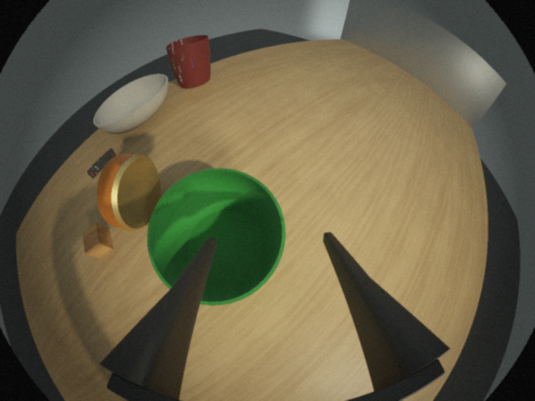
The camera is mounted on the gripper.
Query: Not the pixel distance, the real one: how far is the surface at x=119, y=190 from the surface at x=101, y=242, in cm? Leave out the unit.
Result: 9
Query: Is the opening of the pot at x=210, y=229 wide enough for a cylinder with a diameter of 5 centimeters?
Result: yes
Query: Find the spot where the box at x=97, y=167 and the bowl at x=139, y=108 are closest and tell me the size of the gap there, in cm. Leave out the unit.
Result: 3
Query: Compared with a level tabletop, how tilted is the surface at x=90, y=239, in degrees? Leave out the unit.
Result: 0
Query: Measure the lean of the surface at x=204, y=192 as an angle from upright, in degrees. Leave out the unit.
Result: 6
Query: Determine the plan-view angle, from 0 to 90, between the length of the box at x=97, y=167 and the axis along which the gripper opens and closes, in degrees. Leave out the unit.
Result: 46
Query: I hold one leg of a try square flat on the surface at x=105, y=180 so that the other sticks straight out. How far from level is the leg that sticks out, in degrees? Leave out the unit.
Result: 76
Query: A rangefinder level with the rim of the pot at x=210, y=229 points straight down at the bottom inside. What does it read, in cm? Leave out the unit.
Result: 6
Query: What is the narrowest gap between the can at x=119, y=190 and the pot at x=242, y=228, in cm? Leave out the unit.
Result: 4
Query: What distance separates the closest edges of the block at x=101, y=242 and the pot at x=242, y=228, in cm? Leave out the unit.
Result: 10
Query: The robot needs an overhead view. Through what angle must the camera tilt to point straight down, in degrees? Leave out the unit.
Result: 27
